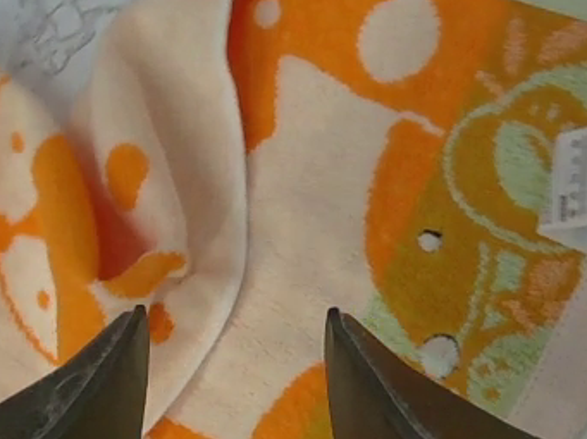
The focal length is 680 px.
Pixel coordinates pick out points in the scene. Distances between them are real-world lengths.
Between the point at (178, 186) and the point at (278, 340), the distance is 70 mm.
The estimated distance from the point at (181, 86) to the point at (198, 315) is 92 mm.
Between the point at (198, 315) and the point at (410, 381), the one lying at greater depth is the point at (198, 315).
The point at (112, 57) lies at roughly 274 mm from the camera.
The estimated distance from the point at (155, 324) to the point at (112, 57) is 111 mm.
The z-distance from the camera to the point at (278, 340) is 253 mm.
